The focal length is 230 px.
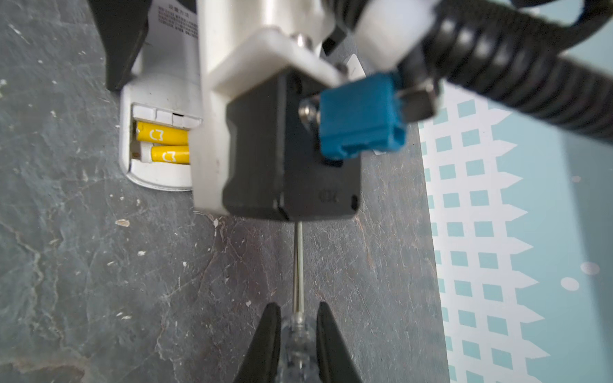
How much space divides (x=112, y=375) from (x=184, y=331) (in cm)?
3.6

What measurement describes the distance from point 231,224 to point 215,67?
132mm

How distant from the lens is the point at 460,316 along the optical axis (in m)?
0.525

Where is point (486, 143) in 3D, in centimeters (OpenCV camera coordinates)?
(36.9, -9.4, 48.7)

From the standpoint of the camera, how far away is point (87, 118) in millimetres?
120

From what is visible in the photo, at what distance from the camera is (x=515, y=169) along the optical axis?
18.09 inches

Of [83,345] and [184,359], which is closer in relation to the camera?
[83,345]

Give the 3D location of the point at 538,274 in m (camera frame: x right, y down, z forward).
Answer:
(0.427, 0.143, 0.443)

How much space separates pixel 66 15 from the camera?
0.118 meters

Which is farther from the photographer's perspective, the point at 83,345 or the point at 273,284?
the point at 273,284

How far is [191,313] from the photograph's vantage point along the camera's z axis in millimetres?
149

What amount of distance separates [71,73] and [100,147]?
0.038 meters

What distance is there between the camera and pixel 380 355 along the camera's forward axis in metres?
0.313

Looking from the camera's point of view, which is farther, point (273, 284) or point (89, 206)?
point (273, 284)

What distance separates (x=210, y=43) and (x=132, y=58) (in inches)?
2.92

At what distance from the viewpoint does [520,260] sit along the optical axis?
45.9cm

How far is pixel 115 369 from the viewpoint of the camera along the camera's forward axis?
0.119 m

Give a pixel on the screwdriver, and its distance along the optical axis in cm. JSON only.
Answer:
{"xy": [297, 348], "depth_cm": 7.0}
